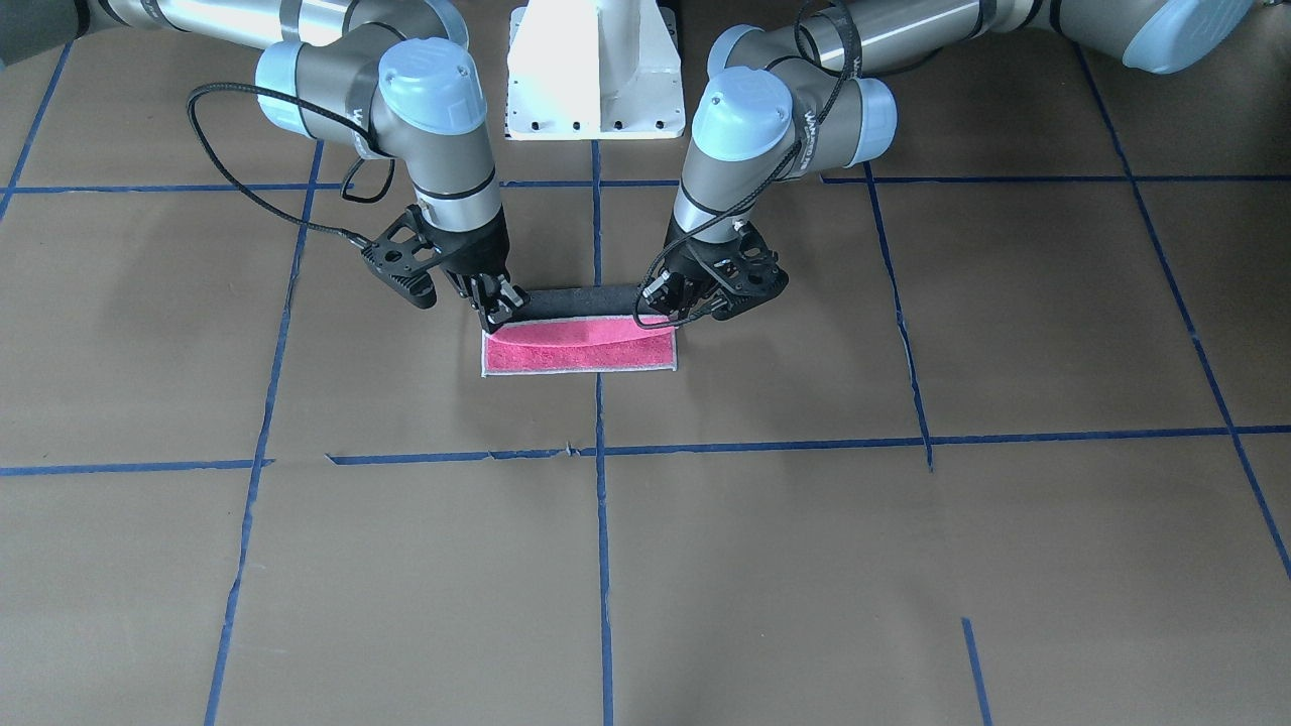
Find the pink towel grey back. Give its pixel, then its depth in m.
(560, 331), 0.871 m
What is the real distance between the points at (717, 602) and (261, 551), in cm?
50.8
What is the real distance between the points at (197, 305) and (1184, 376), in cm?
128.3
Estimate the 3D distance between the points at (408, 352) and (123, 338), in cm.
35.1
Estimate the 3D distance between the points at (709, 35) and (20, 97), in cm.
102.8
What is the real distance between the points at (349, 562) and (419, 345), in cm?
27.1
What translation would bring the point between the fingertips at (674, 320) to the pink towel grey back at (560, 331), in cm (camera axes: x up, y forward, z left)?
-1.3, 1.2, 14.2
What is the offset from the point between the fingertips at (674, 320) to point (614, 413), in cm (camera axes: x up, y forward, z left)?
-11.5, -0.8, 7.3
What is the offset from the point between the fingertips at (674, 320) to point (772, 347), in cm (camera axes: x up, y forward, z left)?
-3.2, 4.2, -12.8
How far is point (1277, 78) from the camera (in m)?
1.14
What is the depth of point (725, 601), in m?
0.77
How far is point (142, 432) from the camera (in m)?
0.82
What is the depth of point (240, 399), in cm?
84.3
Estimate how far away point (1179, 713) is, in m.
0.75
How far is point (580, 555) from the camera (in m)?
0.78
